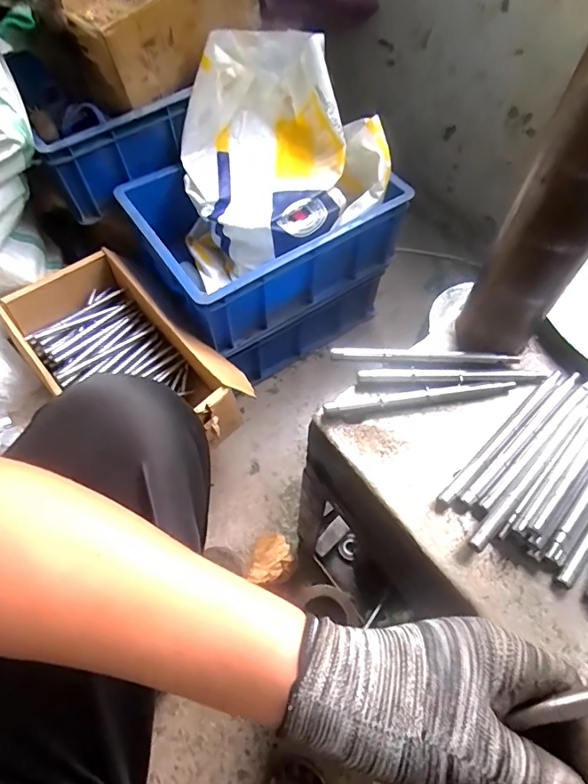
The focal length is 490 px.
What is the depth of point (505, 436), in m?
0.397
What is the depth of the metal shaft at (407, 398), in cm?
41.5
